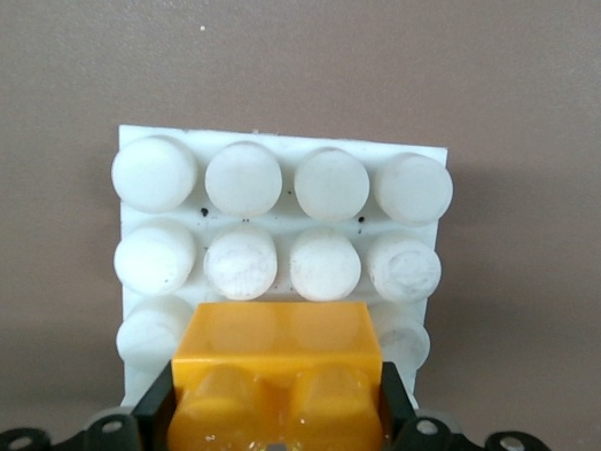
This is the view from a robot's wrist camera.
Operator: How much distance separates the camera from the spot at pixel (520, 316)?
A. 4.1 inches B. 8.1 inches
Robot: B
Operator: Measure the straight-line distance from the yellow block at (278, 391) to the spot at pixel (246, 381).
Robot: 0.4 inches
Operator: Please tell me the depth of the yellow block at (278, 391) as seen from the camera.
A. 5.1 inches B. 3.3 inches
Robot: A
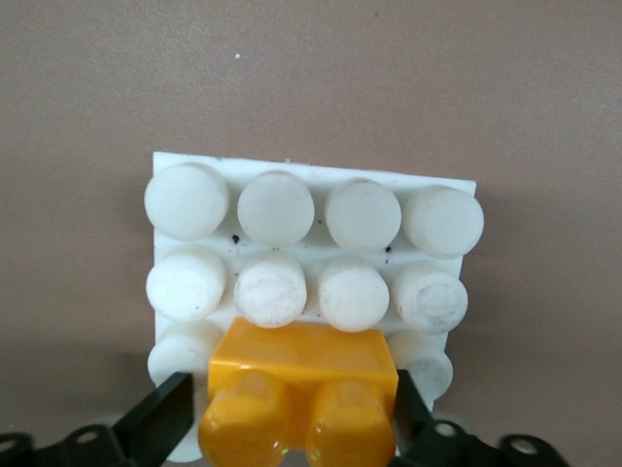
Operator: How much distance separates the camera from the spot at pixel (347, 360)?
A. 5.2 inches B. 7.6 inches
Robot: A
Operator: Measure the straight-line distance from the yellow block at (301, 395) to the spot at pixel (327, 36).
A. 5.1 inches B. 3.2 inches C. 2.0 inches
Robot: A
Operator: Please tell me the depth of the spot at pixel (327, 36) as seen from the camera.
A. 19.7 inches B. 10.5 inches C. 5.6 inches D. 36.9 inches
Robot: C
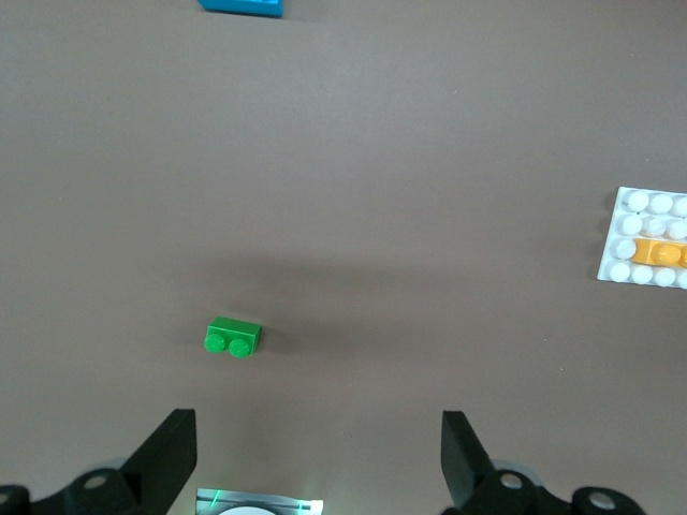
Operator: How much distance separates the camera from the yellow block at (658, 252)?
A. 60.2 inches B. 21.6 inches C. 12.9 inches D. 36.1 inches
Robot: B
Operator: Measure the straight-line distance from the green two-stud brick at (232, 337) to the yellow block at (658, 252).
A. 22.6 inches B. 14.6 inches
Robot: A
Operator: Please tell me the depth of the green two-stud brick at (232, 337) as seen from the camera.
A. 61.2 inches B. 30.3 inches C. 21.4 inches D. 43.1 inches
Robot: C
